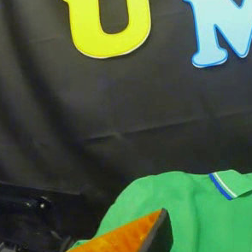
<question>Which is more close to camera, the surface at (238, 159) or the dark panel @ (29, 213)?</question>
<answer>dark panel @ (29, 213)</answer>
<question>I'd like the distance from the camera to the surface at (192, 223). Use mm. Number only.</question>
<answer>273</answer>
<question>How far into the scene is the surface at (160, 139), counting from the camera? Use mm. Number only.</question>
<answer>894</answer>
<question>Tell me the distance from the viewpoint to the surface at (130, 16). Use mm. Number only.</question>
<answer>839</answer>
<question>How far is the surface at (107, 165) beyond the surface at (86, 233) as seen from the camera? Use mm. Number only.</question>
<answer>499</answer>
<question>If you measured straight from the dark panel @ (29, 213) to the surface at (86, 233) with a ruler, what would you get? Use mm. Number only.</question>
<answer>121</answer>
<question>Would you say the surface at (105, 90) sits under 700 millimeters away from the camera? Yes or no?</question>
<answer>No.</answer>
